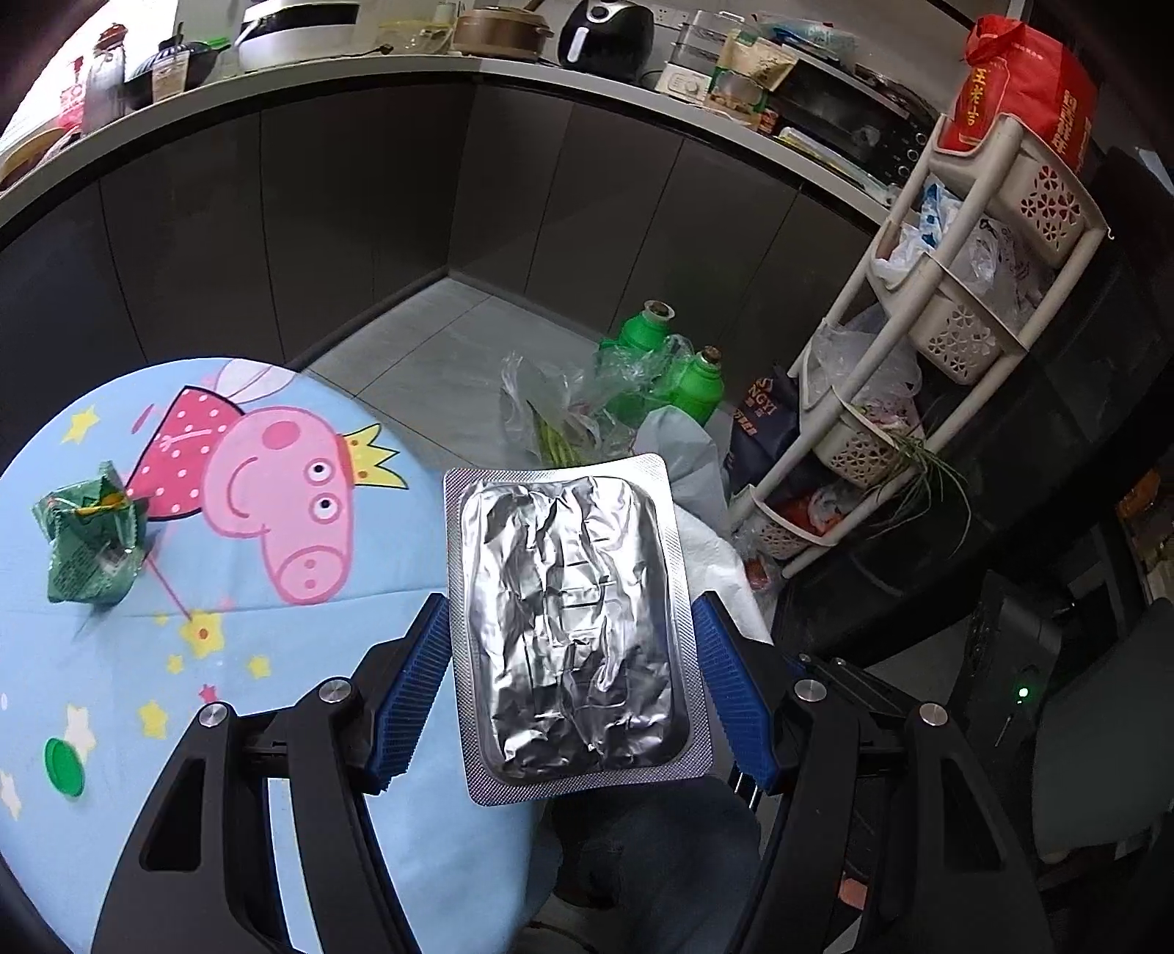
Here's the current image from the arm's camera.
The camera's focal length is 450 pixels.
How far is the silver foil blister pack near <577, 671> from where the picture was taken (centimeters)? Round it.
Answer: 11 cm
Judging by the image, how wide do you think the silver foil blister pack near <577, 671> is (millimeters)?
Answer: 63 mm
